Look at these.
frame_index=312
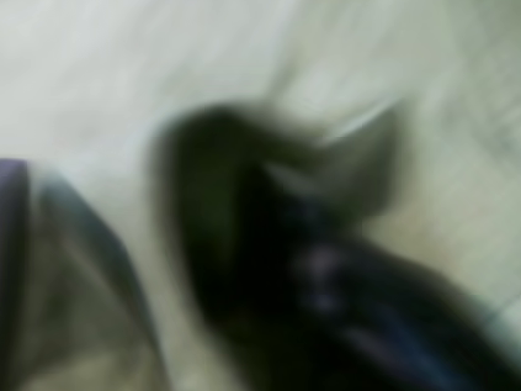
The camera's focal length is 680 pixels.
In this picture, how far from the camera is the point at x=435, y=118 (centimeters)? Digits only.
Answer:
18.5
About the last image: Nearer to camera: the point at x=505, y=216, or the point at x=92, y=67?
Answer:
point at x=505, y=216
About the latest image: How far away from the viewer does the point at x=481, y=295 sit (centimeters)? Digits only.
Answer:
16.9
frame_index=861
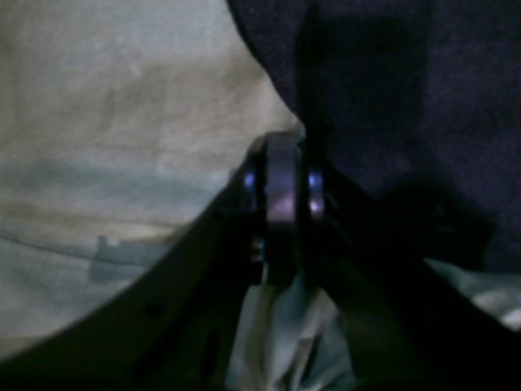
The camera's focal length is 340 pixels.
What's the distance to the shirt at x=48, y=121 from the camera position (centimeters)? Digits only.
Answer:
12.6
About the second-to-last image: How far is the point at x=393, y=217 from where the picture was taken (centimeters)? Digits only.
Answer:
18.1
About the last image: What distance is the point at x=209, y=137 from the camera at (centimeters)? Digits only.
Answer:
12.0
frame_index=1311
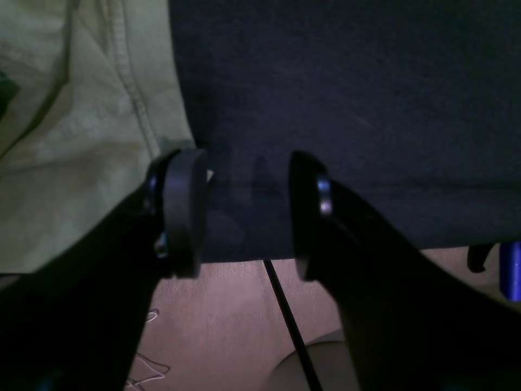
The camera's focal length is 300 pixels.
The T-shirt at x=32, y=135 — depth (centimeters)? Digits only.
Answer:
13.4
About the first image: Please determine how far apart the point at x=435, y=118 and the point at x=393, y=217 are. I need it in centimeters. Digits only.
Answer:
2.7
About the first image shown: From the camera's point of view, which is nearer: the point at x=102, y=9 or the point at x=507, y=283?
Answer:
point at x=507, y=283
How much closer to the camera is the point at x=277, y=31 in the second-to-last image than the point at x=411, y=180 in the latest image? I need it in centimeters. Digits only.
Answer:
10.2
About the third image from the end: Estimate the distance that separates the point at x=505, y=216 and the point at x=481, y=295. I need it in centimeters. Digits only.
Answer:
1.9
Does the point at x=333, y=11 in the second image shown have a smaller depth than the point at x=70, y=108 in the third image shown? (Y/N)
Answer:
Y
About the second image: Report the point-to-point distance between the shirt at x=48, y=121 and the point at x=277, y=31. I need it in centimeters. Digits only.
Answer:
8.6
